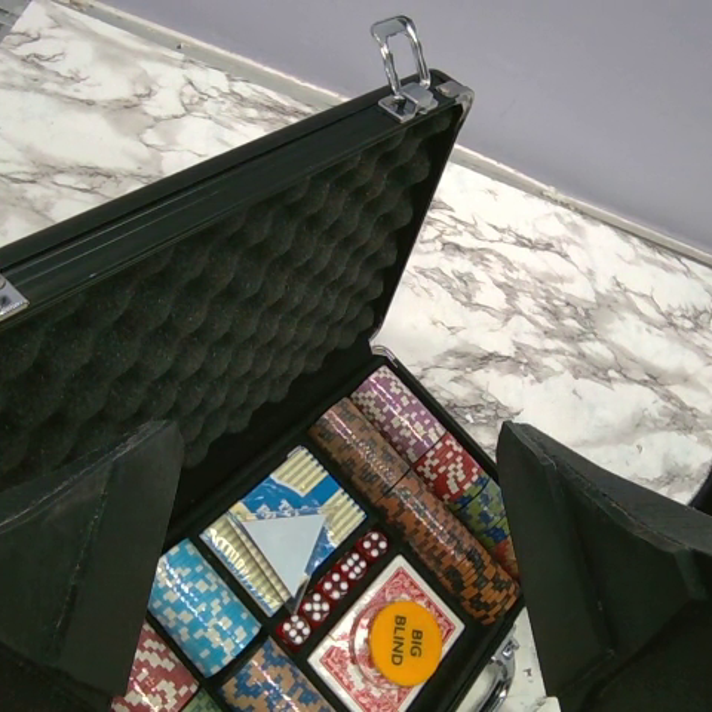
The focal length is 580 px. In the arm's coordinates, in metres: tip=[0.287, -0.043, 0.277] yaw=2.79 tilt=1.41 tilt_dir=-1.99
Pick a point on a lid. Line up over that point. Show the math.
Lid: pixel (229, 288)
Going straight down, the gripper lands at: (211, 578)
Offset right in the image ≈ -0.024 m, after correcting for the viewing angle (in raw pixels, the point is right of the landing spot)
Offset up in the image ≈ 0.101 m
Image right, in the arm's axes = (cos(yaw), sin(yaw)) = (cos(2.79), sin(2.79)) = (-0.939, 0.344)
Image up, in the arm's axes = (-sin(yaw), cos(yaw)) = (-0.344, -0.939)
Move = offset right × image right + offset up × image up = -0.024 × (-0.939, 0.344) + 0.101 × (-0.344, -0.939) = (-0.012, -0.103) m
Goal = tip + move = (0.287, -0.043) + (-0.012, -0.103) = (0.275, -0.146) m
Distance to move = √((-0.012)² + (-0.103)²) = 0.104 m
Lined up before the move (within 0.02 m)? 0.104 ≥ 0.02, so no
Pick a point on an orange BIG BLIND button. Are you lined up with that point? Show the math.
Orange BIG BLIND button: pixel (407, 634)
Going straight down, the gripper lands at: (211, 578)
Offset right in the image ≈ 0.125 m
Offset up in the image ≈ -0.023 m
Image right, in the arm's axes = (cos(yaw), sin(yaw)) = (cos(2.79), sin(2.79)) = (-0.939, 0.344)
Image up, in the arm's axes = (-sin(yaw), cos(yaw)) = (-0.344, -0.939)
Move = offset right × image right + offset up × image up = 0.125 × (-0.939, 0.344) + (-0.023) × (-0.344, -0.939) = (-0.109, 0.065) m
Goal = tip + move = (0.287, -0.043) + (-0.109, 0.065) = (0.178, 0.022) m
Distance to move = √((-0.109)² + 0.065²) = 0.127 m
Lined up (within 0.02 m)? 0.127 ≥ 0.02, so no
